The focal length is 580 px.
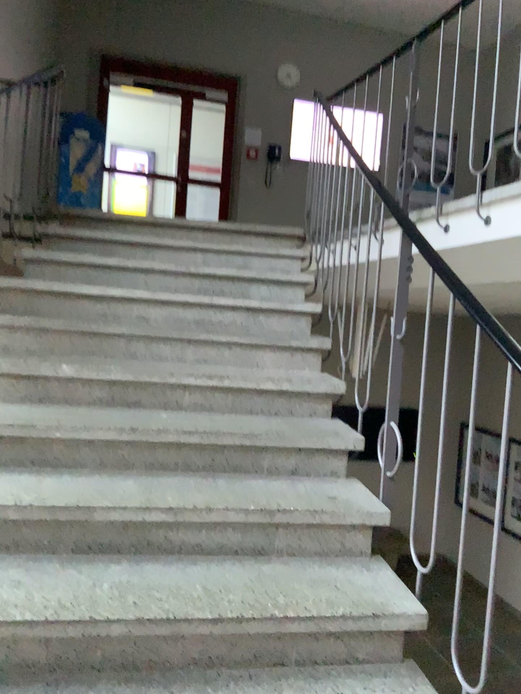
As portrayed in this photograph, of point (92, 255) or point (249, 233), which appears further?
point (249, 233)

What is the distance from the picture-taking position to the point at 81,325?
2670 mm

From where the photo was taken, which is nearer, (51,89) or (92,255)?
(92,255)

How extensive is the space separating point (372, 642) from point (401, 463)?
56cm

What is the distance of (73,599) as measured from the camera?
1.44 m

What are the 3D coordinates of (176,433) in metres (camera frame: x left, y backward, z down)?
(0.29, -2.02, 0.33)

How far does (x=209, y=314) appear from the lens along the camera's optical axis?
9.38 ft

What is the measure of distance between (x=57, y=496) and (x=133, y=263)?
174 centimetres

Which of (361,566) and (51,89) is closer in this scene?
(361,566)

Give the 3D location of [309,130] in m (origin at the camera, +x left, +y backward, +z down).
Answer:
(-0.34, -3.94, -1.42)

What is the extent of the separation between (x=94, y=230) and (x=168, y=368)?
1.59 metres

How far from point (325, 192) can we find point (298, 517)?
7.63ft

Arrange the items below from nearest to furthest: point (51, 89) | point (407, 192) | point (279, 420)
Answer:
point (279, 420), point (407, 192), point (51, 89)

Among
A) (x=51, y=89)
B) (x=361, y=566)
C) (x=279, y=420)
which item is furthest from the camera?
(x=51, y=89)

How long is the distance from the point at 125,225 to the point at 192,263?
2.20 ft

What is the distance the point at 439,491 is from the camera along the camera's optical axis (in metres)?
1.56

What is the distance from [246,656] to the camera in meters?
1.49

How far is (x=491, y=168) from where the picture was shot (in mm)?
2455

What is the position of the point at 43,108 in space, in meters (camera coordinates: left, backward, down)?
(1.26, -3.39, -1.35)

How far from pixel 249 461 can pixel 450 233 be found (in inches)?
57.6

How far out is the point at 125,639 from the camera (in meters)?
1.42

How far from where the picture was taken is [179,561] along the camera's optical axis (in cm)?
171

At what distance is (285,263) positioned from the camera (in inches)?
139
